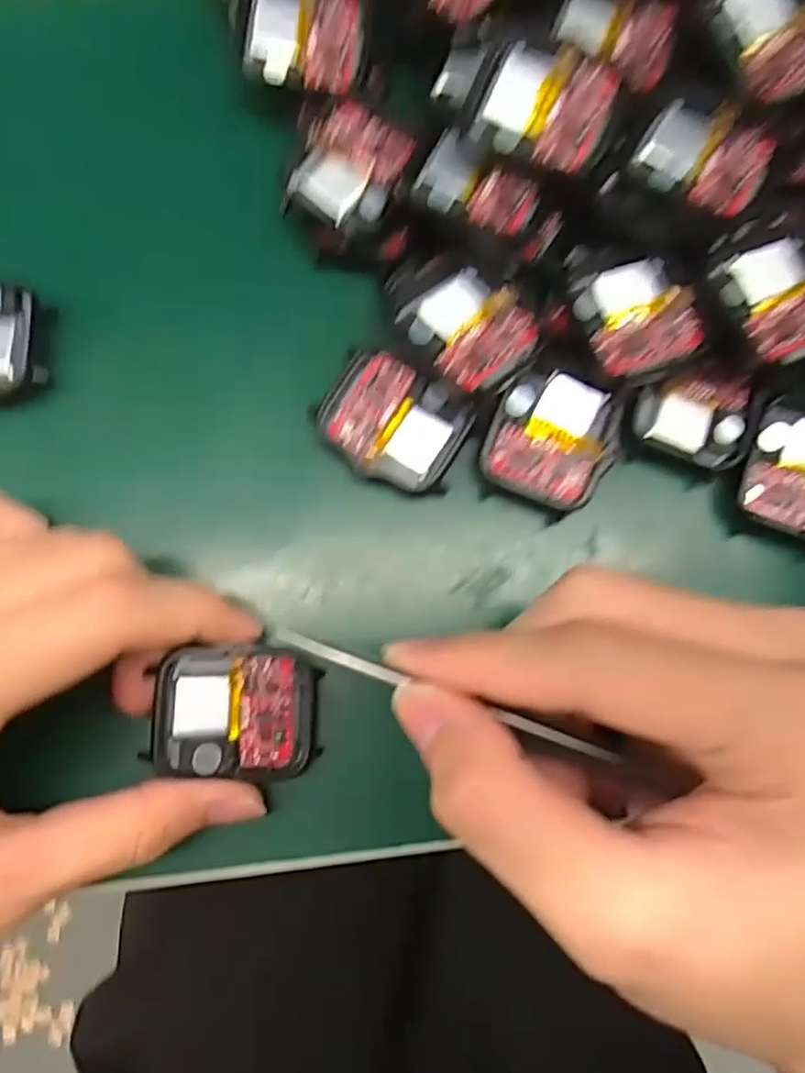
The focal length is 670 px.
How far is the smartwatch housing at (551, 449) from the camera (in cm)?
20.9
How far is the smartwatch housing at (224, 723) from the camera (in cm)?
19.2
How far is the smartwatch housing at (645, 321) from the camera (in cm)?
20.7
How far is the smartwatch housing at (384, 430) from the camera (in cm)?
20.7
